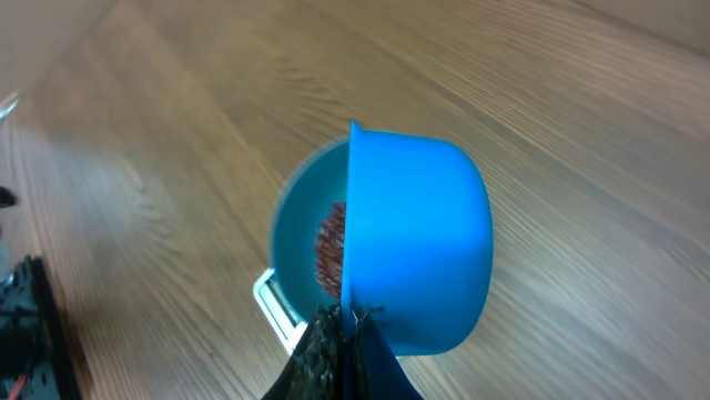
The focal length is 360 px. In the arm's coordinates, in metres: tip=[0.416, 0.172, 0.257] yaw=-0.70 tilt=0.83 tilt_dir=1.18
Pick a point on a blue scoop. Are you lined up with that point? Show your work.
Blue scoop: pixel (405, 178)
Where the gripper would land if it went straight down: (440, 330)
Gap right in the picture ≈ 0.015 m (as if seen from straight overhead; perspective puts the point's pixel left of the landing spot)
Gap up in the picture ≈ 0.044 m
Picture right, in the arm's axes = (cos(yaw), sin(yaw)) = (cos(-0.70), sin(-0.70)) = (0.765, -0.644)
Picture up, in the arm's axes = (-sin(yaw), cos(yaw)) = (0.644, 0.765)
Move = gap right × picture right + gap up × picture up = 0.015 × (0.765, -0.644) + 0.044 × (0.644, 0.765) = (0.040, 0.024) m
New position = tip + move = (0.416, 0.172) + (0.040, 0.024) = (0.456, 0.196) m
Length of the move = √(0.040² + 0.024²) = 0.047 m
Lined up (within 0.02 m)? 0.047 ≥ 0.02, so no
